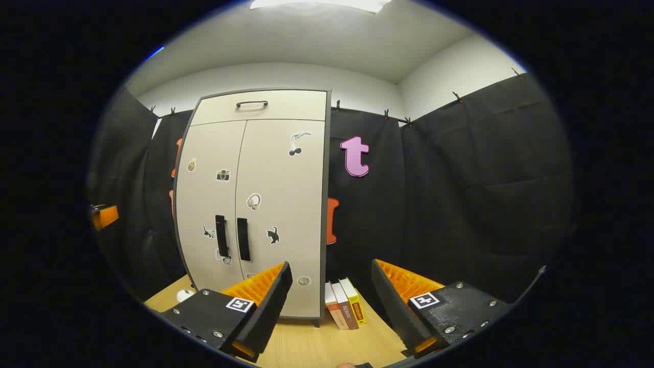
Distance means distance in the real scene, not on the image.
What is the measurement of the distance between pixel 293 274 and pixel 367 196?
0.82m

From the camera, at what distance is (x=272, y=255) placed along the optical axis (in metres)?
0.44

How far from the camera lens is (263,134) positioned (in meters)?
0.47

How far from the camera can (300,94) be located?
1.645 ft

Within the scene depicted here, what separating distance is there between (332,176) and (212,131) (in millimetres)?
829

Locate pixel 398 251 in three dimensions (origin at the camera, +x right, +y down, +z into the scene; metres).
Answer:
(0.558, 0.571, 1.124)

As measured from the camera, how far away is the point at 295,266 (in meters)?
0.45

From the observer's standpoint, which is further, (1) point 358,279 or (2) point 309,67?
(2) point 309,67

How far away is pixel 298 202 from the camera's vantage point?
465mm

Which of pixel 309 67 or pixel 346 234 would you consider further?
pixel 309 67

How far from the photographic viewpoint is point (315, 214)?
468 mm

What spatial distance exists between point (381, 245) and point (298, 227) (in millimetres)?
893

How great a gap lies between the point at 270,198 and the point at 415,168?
99.7 cm

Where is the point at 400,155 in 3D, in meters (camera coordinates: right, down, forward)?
(0.554, -0.286, 1.152)

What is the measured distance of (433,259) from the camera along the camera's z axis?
2.449 feet

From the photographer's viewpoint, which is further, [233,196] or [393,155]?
[393,155]

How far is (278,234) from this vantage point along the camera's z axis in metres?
0.45

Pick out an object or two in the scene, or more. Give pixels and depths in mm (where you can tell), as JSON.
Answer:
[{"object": "bar handle", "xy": [251, 102], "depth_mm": 462}, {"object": "white lidded bowl", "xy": [185, 295]}, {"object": "beige double-door shoe cabinet", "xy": [255, 204], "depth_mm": 449}]
